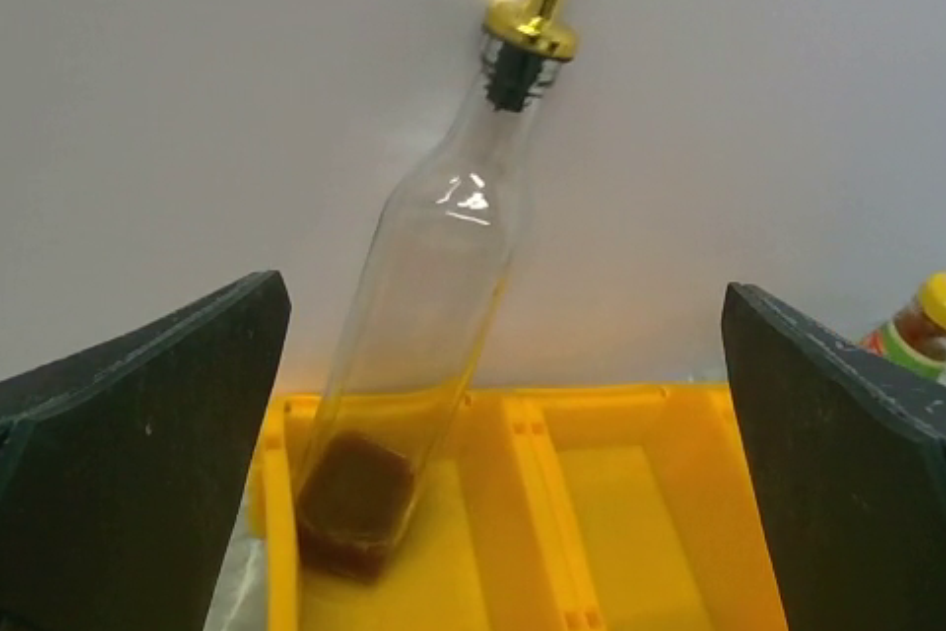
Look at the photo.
You're trying to reach the yellow plastic divided bin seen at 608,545. Move left or right? Answer in JSON.
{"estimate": "right"}
Let me know the depth of the yellow plastic divided bin. Use cm. A rough figure will do. Answer in JSON.
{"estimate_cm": 42}
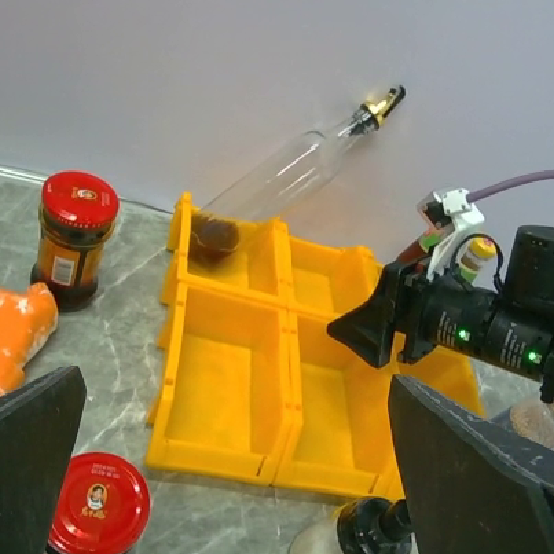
You're trying to reach the yellow plastic divided bin seen at 220,415. Move left or right? Answer in JSON.
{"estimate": "left"}
Let me know the depth of the bottle seen at 360,543. Use cm. A rough figure will do. Answer in JSON.
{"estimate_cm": 41}
